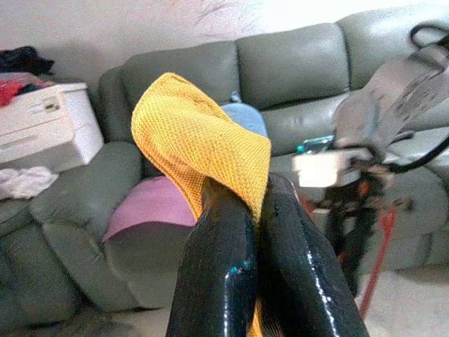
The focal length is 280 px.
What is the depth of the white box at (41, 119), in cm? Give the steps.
Real span ≈ 27.2 cm
Endpoints: (34, 91), (56, 171)
Span in the image = √((56 - 34)² + (171 - 91)²) = 83 px
Depth = focal length × real span / span in the image = 280 × 27.2 / 83 = 91.8 cm
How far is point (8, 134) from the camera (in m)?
0.906
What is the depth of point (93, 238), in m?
0.951
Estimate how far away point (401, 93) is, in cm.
28.1
